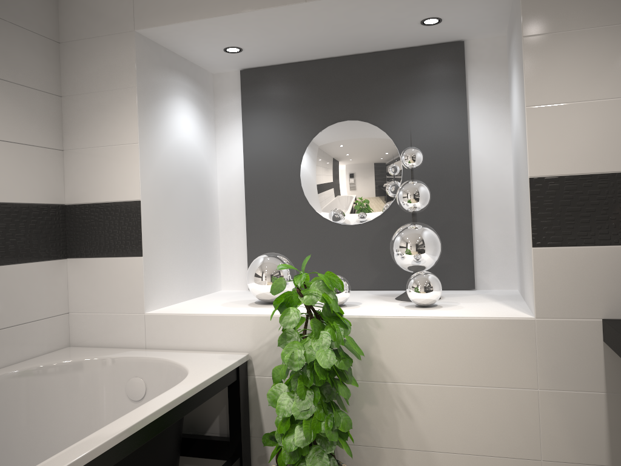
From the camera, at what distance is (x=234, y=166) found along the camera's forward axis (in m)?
3.43

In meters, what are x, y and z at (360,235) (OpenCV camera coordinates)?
(0.29, 0.12, 3.17)

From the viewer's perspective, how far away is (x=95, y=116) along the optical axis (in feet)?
8.95

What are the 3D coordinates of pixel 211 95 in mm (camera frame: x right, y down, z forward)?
(-633, -764, 3429)

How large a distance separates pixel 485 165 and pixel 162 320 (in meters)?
1.90

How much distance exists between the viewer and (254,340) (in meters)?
2.47

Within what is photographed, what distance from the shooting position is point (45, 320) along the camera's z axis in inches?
103

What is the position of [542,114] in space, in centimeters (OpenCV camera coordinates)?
(92, -40, 212)

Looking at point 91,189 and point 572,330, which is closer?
point 572,330

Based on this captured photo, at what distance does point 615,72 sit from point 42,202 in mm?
2589

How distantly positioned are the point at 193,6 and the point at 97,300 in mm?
1528

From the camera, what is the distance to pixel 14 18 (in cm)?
252

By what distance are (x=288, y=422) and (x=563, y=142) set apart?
4.95 feet

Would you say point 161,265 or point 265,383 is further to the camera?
point 161,265

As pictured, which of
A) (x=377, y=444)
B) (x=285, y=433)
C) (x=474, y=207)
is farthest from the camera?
(x=474, y=207)

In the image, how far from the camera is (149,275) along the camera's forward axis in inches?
106

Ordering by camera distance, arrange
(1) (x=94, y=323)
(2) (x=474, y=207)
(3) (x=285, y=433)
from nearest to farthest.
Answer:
(3) (x=285, y=433), (1) (x=94, y=323), (2) (x=474, y=207)

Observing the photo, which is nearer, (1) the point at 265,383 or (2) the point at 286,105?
(1) the point at 265,383

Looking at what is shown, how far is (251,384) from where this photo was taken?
2477 millimetres

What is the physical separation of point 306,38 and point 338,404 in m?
1.86

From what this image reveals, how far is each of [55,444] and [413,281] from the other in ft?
5.76

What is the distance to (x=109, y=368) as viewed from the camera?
2.50 metres

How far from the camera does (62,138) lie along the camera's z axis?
2.78 metres
